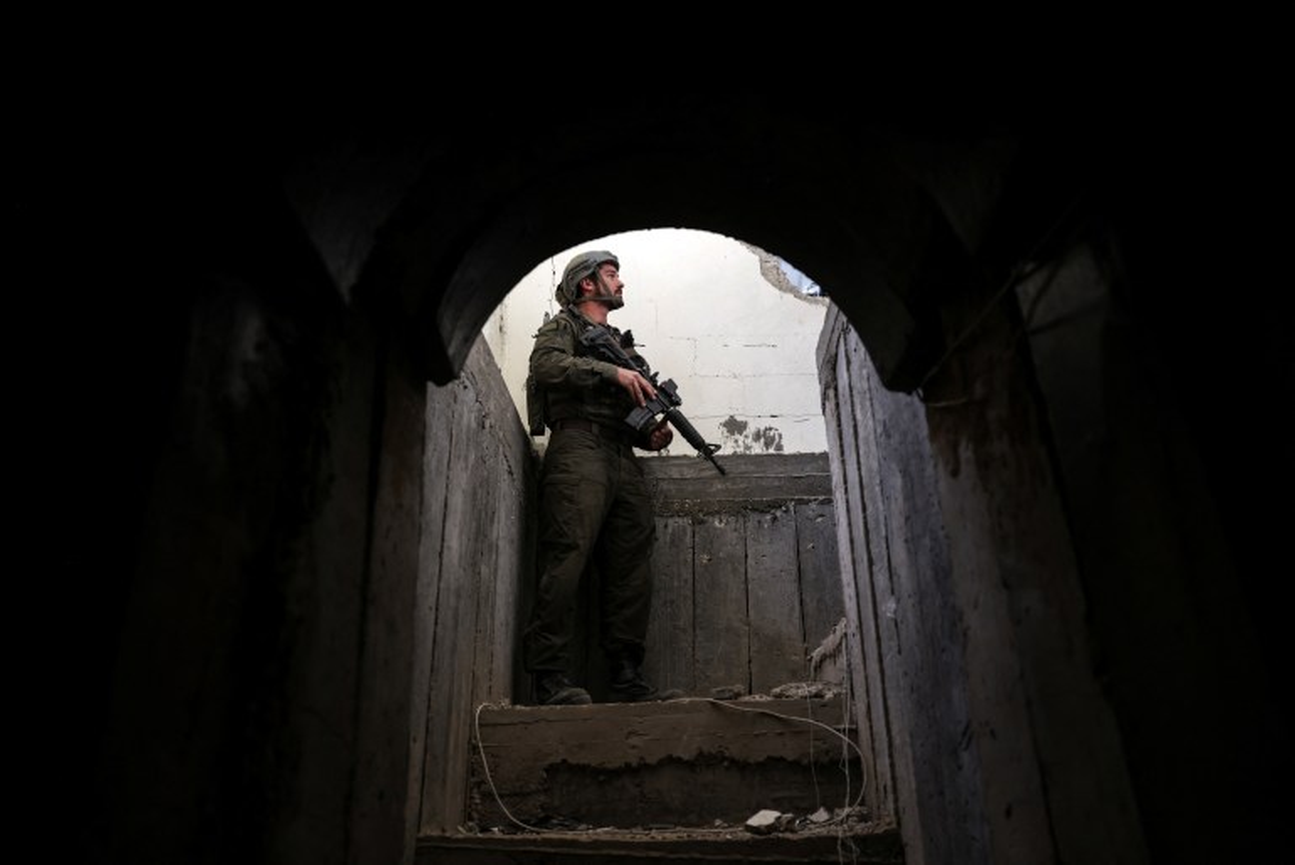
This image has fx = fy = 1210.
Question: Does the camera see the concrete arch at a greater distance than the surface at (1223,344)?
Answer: Yes.

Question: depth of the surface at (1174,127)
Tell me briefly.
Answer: About 6.1 ft.

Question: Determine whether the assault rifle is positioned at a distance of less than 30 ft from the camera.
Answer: Yes.

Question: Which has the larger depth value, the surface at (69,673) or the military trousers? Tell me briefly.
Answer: The military trousers is further away.

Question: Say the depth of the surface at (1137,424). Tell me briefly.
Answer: It's 6.0 ft away.

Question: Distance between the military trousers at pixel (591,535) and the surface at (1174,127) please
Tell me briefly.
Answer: I get 9.1 ft.

